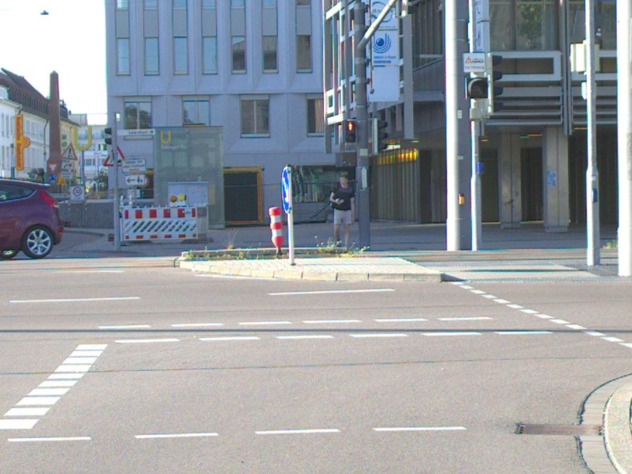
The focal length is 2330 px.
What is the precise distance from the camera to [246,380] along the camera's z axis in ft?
55.7

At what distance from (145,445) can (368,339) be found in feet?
26.2

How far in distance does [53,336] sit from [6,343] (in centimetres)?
82

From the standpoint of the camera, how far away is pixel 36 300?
2622 centimetres

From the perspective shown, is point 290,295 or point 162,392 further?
point 290,295

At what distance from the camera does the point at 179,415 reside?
47.4 feet

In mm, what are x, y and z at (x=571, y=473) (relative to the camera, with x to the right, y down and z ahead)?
(1275, 1173, 11615)

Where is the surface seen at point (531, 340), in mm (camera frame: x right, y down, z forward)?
(1890, 897, 20387)

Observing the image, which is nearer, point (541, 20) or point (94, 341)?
point (94, 341)

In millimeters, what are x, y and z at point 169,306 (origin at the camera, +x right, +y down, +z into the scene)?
(-1578, 741, 25016)

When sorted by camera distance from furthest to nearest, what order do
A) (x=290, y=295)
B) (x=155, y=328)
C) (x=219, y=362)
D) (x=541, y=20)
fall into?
(x=541, y=20), (x=290, y=295), (x=155, y=328), (x=219, y=362)

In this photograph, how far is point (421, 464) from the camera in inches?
478

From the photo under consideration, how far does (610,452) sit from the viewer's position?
499 inches

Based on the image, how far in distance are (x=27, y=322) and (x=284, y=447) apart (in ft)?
35.2

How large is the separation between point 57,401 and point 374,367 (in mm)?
3616

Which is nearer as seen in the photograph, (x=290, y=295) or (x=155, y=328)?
(x=155, y=328)

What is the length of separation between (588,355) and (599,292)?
7.44 m

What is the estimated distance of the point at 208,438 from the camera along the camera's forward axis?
13.2 meters

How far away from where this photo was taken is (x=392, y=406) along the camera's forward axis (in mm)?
14860

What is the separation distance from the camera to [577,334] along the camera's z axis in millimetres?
21166

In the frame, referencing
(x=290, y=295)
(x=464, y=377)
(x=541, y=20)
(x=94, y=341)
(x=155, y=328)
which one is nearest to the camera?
(x=464, y=377)

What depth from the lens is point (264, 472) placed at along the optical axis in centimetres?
1167

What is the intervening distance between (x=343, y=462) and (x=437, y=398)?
3271 millimetres
